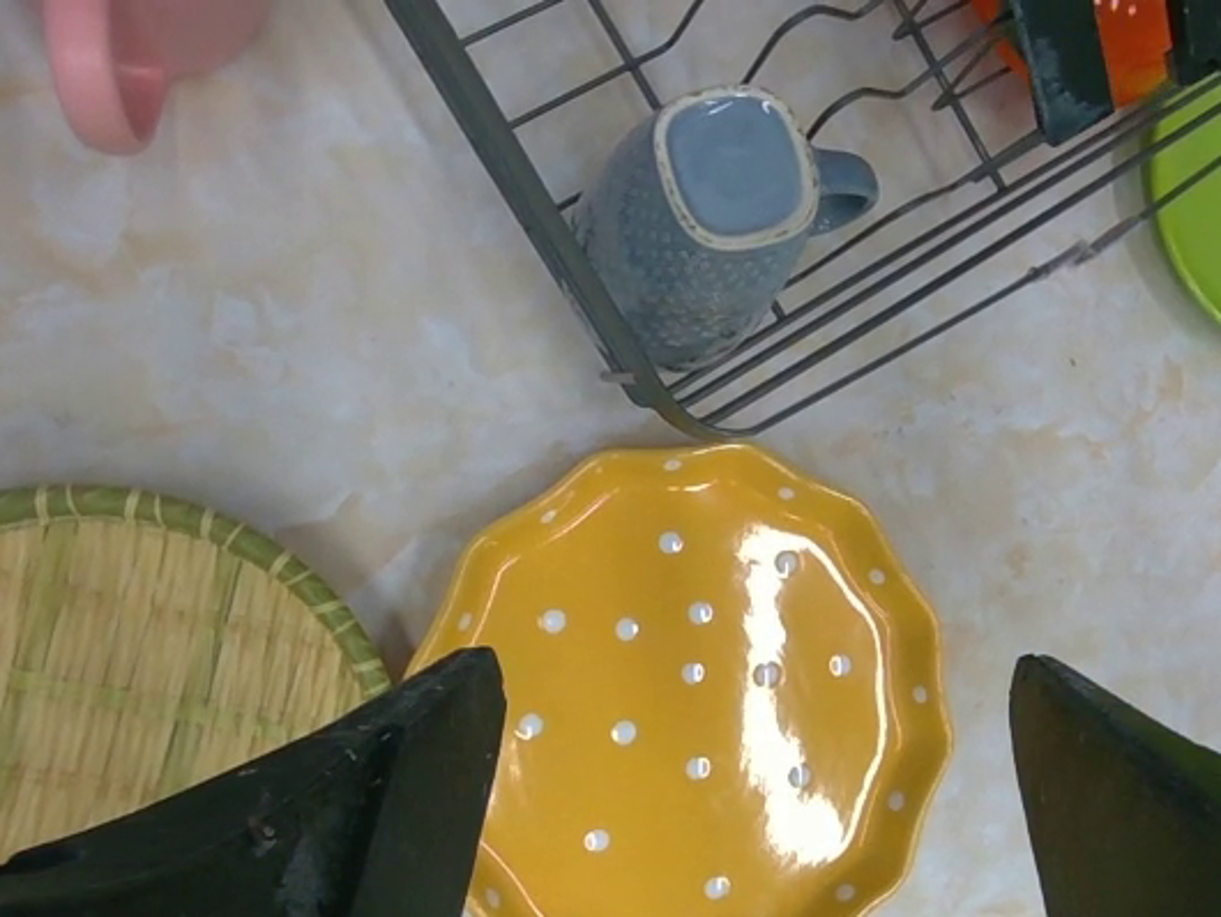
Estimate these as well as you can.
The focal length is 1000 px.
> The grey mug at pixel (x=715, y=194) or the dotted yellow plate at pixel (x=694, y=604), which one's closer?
That would be the grey mug.
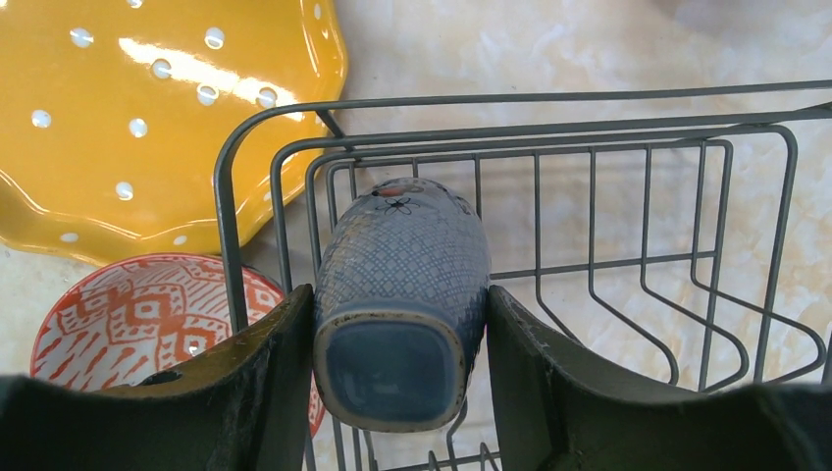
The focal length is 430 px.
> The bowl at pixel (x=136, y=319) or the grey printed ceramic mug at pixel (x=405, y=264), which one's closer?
That would be the grey printed ceramic mug.
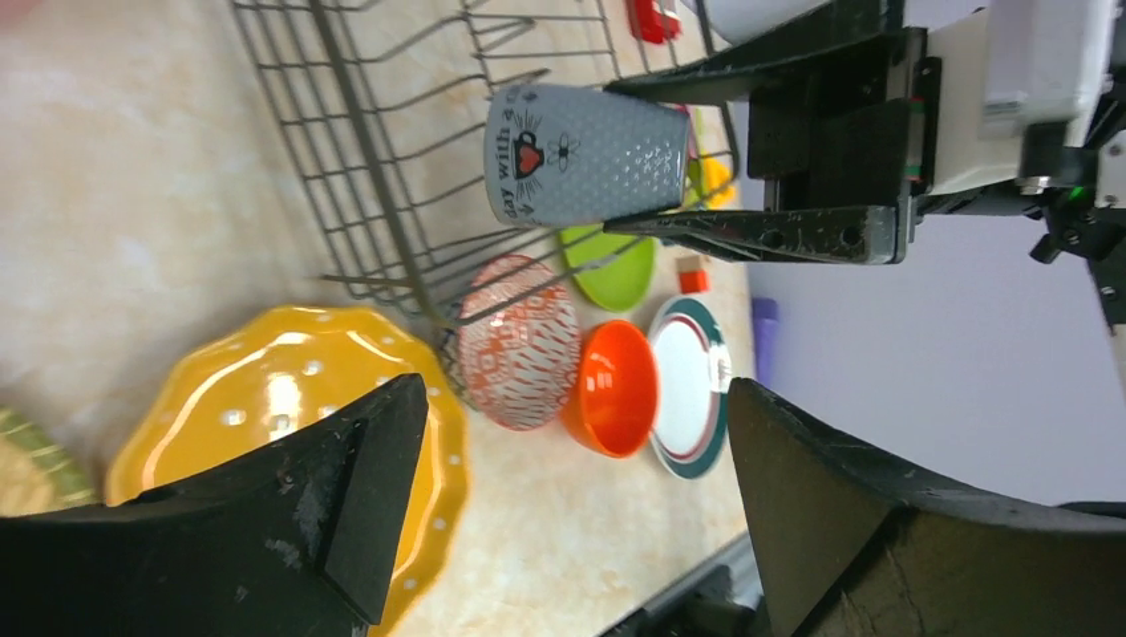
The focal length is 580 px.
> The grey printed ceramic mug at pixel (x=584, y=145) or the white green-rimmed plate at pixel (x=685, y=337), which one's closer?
That would be the grey printed ceramic mug.
